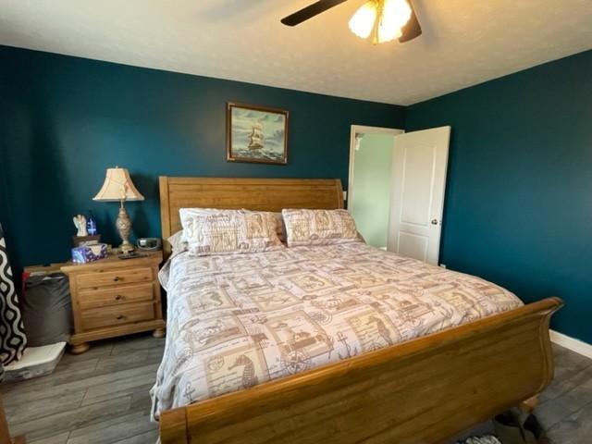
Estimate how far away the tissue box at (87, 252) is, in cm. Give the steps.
Endpoints: (71, 255), (108, 251)
True span: about 29.0 cm
Span in pixels = sqrt((108 - 71)^2 + (255 - 251)^2) = 37 px
Focal length: about 280 px
Depth = focal length * true span / span in pixels = 280 * 29.0 / 37 = 219.5 cm
